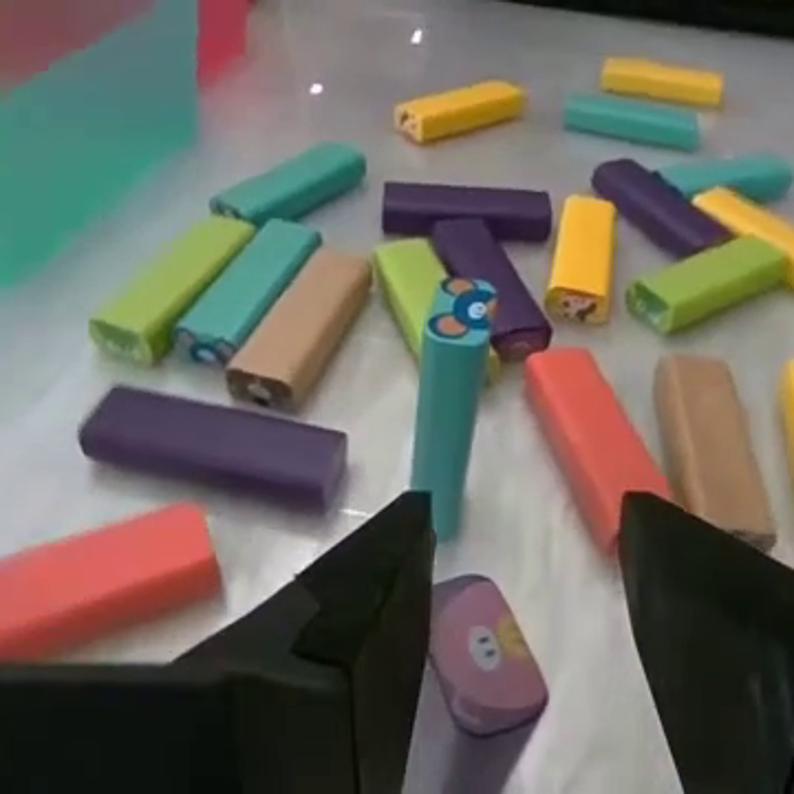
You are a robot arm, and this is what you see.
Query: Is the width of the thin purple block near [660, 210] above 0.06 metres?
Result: no
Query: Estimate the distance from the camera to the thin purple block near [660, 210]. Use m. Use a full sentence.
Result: The camera is separated from the thin purple block near [660, 210] by 0.323 metres.
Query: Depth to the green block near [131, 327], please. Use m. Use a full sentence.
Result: Looking through the camera, the green block near [131, 327] is about 0.242 metres away.
